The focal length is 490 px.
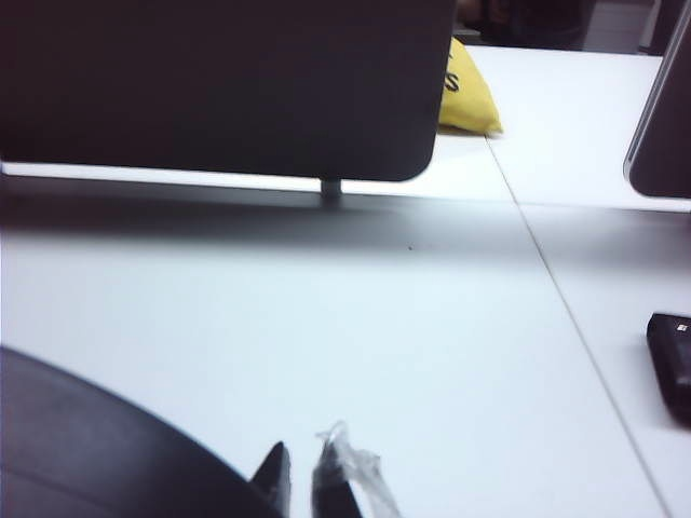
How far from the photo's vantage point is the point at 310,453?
27.8cm

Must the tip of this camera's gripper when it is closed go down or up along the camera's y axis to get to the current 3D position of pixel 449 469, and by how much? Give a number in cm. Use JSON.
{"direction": "down", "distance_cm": 8.0}

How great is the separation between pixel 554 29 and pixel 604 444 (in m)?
2.962

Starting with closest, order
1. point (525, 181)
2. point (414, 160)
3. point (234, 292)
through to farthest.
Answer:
point (234, 292)
point (414, 160)
point (525, 181)

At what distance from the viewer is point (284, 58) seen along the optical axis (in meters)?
0.432

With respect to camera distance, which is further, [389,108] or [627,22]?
[627,22]

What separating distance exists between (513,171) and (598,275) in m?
0.208

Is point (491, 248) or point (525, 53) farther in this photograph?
point (525, 53)

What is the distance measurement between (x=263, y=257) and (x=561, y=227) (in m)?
0.296

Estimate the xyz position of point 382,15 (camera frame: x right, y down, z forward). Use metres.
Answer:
(0.026, -0.202, 0.412)

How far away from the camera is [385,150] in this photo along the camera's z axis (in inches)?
19.03

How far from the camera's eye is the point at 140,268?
1.367 feet

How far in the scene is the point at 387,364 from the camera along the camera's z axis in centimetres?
33.6

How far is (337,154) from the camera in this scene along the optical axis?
1.594ft

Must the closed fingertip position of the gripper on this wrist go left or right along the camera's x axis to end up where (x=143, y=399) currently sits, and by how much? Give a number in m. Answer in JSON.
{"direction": "left", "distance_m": 0.120}

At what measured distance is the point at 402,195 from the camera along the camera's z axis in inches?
21.15

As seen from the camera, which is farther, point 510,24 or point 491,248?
point 510,24

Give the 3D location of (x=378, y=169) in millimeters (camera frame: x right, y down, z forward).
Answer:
(27, -89, 496)

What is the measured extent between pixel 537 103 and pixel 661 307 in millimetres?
506

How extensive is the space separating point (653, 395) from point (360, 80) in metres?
0.336

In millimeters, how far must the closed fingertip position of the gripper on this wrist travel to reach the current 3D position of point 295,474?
192

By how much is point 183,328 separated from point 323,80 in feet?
0.812

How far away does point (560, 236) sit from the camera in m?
0.479

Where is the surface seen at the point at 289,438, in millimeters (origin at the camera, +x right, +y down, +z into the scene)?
(-36, 105, 286)

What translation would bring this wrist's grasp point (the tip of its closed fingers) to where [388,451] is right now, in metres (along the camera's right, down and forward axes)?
(0.030, 0.074, 0.185)

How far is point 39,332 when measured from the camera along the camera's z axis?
1.148 ft

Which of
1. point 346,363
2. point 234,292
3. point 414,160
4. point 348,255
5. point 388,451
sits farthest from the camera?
point 414,160
